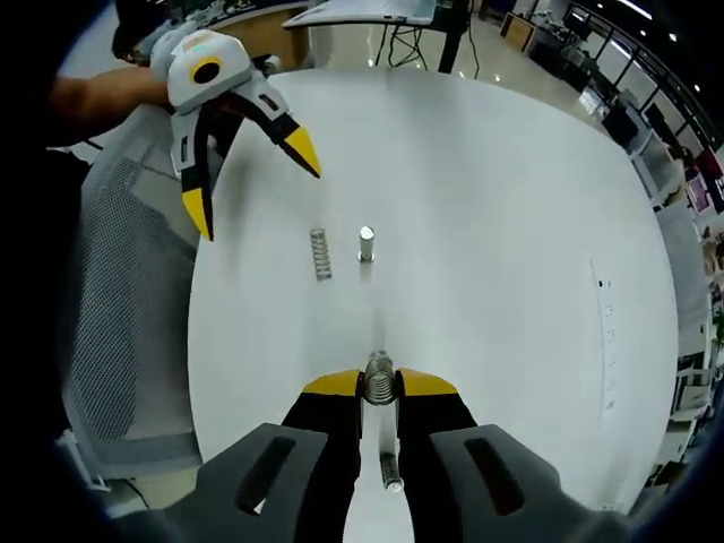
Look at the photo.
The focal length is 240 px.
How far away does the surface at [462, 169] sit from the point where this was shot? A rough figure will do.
294 mm.
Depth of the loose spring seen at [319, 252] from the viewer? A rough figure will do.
245 mm.
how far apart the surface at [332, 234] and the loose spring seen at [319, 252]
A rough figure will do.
25 mm.
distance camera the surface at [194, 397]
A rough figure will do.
187 mm.
